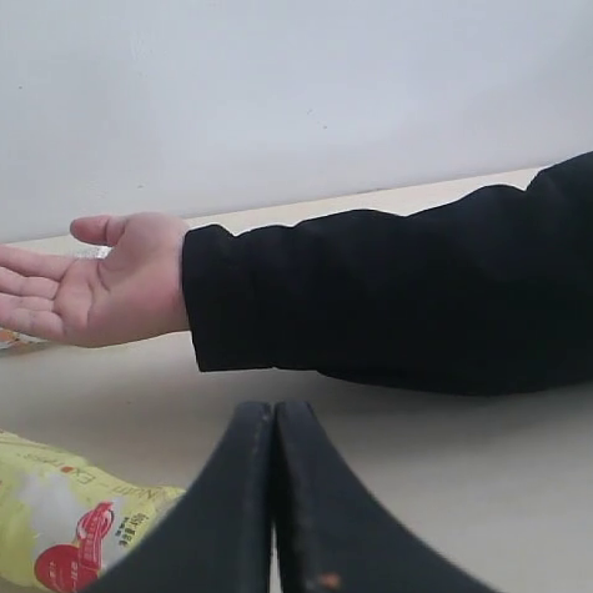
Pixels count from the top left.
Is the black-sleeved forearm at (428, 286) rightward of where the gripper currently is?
Yes.
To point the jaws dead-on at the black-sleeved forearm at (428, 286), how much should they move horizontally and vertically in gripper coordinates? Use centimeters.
8.3 right; 4.0 down
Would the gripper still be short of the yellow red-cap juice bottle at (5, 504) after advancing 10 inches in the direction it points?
No.
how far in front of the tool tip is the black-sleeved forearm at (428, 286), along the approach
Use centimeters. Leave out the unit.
18.6
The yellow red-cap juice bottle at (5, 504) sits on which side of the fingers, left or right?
left
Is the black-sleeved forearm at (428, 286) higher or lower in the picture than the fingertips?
Higher.
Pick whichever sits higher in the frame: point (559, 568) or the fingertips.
The fingertips.
